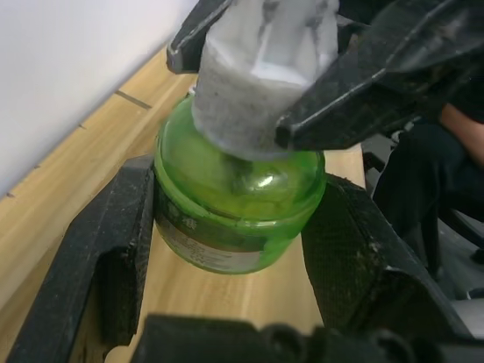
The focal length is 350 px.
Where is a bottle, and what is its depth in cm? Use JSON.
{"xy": [231, 213], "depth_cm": 7.0}
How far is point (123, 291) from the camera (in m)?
0.064
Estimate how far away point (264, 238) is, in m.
0.073
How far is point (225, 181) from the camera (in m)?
0.069
